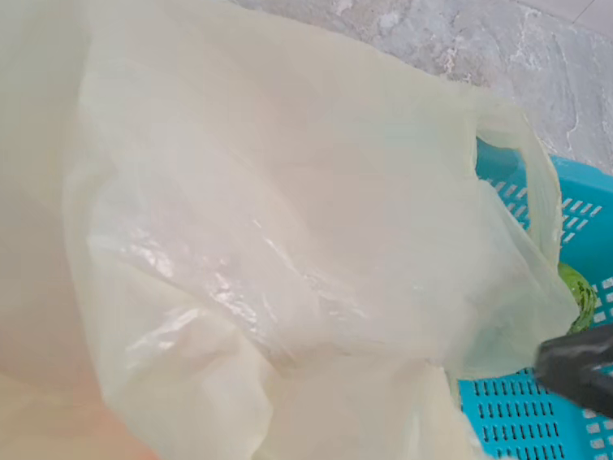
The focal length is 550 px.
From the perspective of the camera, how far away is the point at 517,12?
622 mm

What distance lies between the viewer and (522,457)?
0.356m

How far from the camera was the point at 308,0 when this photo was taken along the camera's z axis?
18.36 inches

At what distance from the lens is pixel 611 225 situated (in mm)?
411

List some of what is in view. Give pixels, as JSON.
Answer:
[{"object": "green bumpy fruit", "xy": [577, 292]}]

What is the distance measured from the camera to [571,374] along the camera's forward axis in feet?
0.531

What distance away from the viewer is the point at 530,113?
0.549 m
